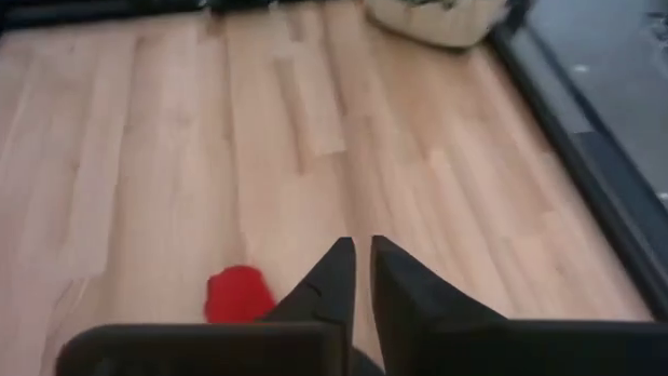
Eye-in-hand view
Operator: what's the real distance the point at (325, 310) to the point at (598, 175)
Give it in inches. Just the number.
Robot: 18.2
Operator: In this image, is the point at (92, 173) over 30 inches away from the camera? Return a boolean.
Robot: False
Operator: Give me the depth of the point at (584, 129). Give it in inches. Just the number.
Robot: 18.0
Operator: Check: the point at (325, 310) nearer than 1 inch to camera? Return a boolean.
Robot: False
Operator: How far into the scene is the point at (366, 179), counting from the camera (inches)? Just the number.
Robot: 16.1
